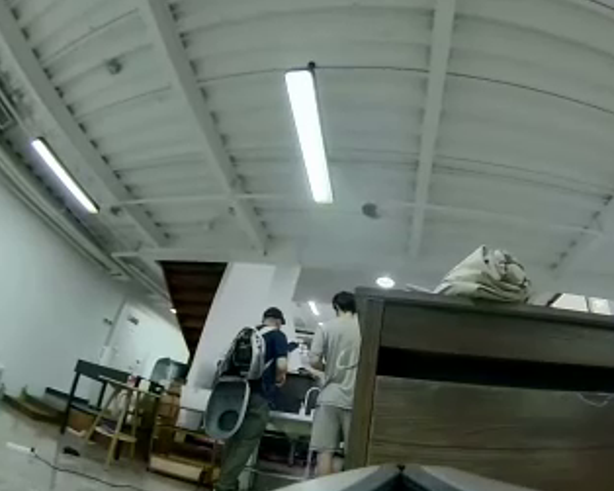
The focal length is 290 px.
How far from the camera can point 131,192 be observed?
389.0 cm

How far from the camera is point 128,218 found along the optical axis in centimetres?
396.9

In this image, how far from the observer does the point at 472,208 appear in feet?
8.97

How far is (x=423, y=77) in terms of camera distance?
6.513 ft

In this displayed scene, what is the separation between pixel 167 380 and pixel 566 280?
229.65 inches

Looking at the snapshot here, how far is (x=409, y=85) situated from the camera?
2066 millimetres

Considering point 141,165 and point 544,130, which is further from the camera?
point 141,165

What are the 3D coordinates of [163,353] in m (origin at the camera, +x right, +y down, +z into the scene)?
(-2.792, 1.870, 5.357)

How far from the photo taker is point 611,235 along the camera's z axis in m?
2.11

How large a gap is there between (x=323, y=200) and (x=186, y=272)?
3.05 m

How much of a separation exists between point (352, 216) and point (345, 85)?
4.752 feet

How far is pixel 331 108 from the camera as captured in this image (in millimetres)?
2420

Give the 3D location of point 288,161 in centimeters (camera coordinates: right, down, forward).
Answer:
(-19.0, -80.8, 297.6)

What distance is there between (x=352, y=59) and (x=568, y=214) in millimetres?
2472

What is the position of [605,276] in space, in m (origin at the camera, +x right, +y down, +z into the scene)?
(3.866, 0.173, 2.675)

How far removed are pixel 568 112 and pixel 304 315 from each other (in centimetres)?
357.4

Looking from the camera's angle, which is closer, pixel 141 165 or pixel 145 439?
pixel 145 439

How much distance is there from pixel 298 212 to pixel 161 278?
314.2 cm

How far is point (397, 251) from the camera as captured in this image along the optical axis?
3.55m

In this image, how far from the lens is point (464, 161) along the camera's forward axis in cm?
238.1

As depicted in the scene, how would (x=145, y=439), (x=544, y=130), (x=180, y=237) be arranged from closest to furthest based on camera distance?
(x=544, y=130) < (x=145, y=439) < (x=180, y=237)

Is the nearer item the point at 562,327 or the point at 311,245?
the point at 562,327

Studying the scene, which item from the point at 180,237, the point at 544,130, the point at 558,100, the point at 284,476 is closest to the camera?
the point at 558,100
